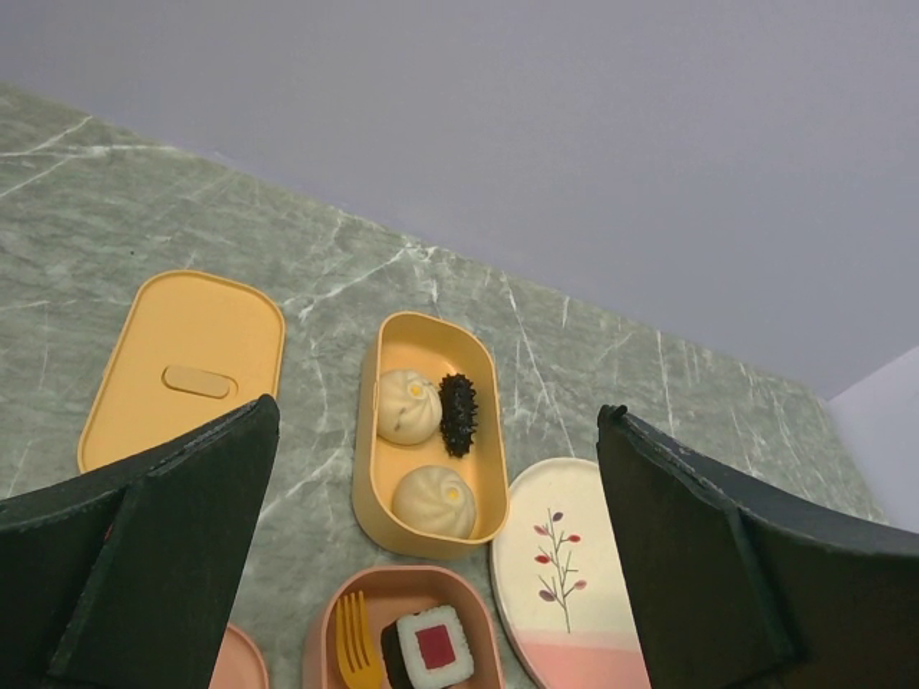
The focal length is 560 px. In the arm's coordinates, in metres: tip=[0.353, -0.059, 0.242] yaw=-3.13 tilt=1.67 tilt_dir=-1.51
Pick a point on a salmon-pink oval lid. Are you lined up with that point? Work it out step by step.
Salmon-pink oval lid: at (240, 666)
Going straight down, the gripper lands at: (241, 652)
Gap right in the image ≈ 0.002 m
Gap up in the image ≈ -0.006 m
Image right, in the arm's axes = (cos(yaw), sin(yaw)) = (cos(-3.13), sin(-3.13)) = (-1.000, -0.012)
Image up, in the arm's axes = (-sin(yaw), cos(yaw)) = (0.012, -1.000)
Move = gap right × image right + gap up × image up = 0.002 × (-1.000, -0.012) + (-0.006) × (0.012, -1.000) = (-0.002, 0.006) m
Goal = tip + move = (0.353, -0.059) + (-0.002, 0.006) = (0.351, -0.053) m
Distance to move = √((-0.002)² + 0.006²) = 0.006 m
Lined up (within 0.02 m)? 0.006 < 0.02, so yes
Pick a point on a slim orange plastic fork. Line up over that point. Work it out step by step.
Slim orange plastic fork: at (359, 659)
Going straight down, the gripper lands at: (241, 652)
Gap right in the image ≈ 0.058 m
Gap up in the image ≈ 0.001 m
Image right, in the arm's axes = (cos(yaw), sin(yaw)) = (cos(-3.13), sin(-3.13)) = (-1.000, -0.012)
Image up, in the arm's axes = (-sin(yaw), cos(yaw)) = (0.012, -1.000)
Move = gap right × image right + gap up × image up = 0.058 × (-1.000, -0.012) + 0.001 × (0.012, -1.000) = (-0.058, -0.002) m
Goal = tip + move = (0.353, -0.059) + (-0.058, -0.002) = (0.295, -0.061) m
Distance to move = √((-0.058)² + (-0.002)²) = 0.058 m
Lined up already (within 0.02 m)? 0.058 ≥ 0.02, so no
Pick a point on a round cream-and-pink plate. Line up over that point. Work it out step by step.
Round cream-and-pink plate: at (556, 573)
Going straight down, the gripper lands at: (241, 652)
Gap right in the image ≈ 0.206 m
Gap up in the image ≈ 0.087 m
Image right, in the arm's axes = (cos(yaw), sin(yaw)) = (cos(-3.13), sin(-3.13)) = (-1.000, -0.012)
Image up, in the arm's axes = (-sin(yaw), cos(yaw)) = (0.012, -1.000)
Move = gap right × image right + gap up × image up = 0.206 × (-1.000, -0.012) + 0.087 × (0.012, -1.000) = (-0.205, -0.089) m
Goal = tip + move = (0.353, -0.059) + (-0.205, -0.089) = (0.148, -0.148) m
Distance to move = √((-0.205)² + (-0.089)²) = 0.223 m
Lined up already (within 0.02 m)? 0.223 ≥ 0.02, so no
